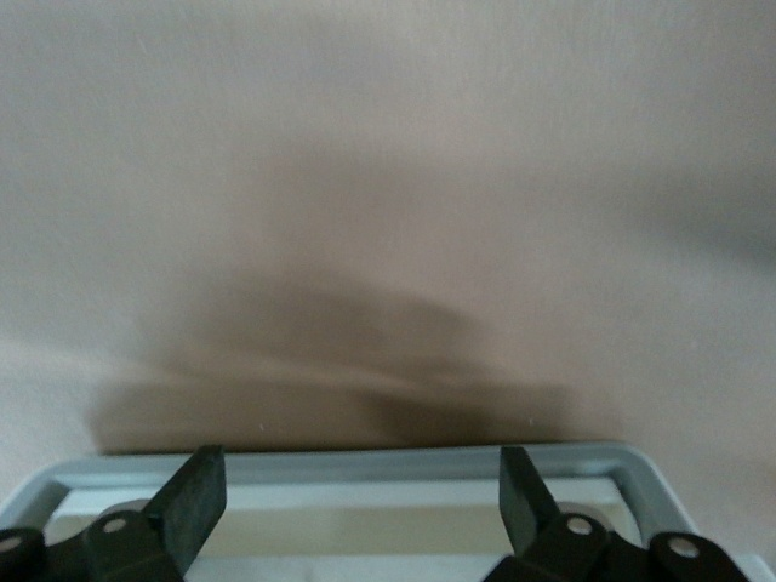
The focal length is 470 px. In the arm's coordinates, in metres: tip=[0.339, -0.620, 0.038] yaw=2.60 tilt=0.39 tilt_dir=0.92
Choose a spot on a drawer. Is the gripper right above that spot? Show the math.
Drawer: pixel (364, 466)
Where the gripper would land: (372, 387)
Gap right in the picture ≈ -0.004 m
Gap up in the picture ≈ -0.034 m
Picture right, in the arm's axes = (cos(yaw), sin(yaw)) = (cos(2.60), sin(2.60)) = (-0.857, 0.516)
Picture up, in the arm's axes = (-sin(yaw), cos(yaw)) = (-0.516, -0.857)
Move = gap right * picture right + gap up * picture up = -0.004 * (-0.857, 0.516) + (-0.034) * (-0.516, -0.857) = (0.021, 0.027) m
Goal = tip + move = (0.339, -0.620) + (0.021, 0.027) = (0.360, -0.593) m
Length of the move = sqrt(0.021^2 + 0.027^2) = 0.034 m
Lined up (within 0.02 m)? 0.034 >= 0.02, so no
